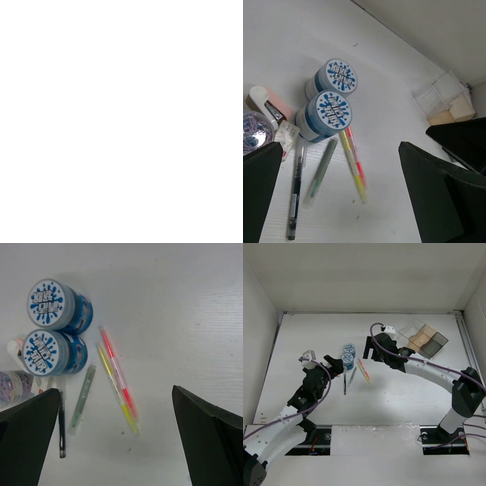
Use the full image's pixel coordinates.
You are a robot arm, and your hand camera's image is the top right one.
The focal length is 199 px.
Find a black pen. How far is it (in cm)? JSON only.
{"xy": [294, 194], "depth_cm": 27.4}
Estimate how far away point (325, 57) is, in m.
0.398
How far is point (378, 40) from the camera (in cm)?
53.1
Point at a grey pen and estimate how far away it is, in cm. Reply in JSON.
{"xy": [320, 172], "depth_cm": 30.9}
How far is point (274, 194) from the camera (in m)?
0.266
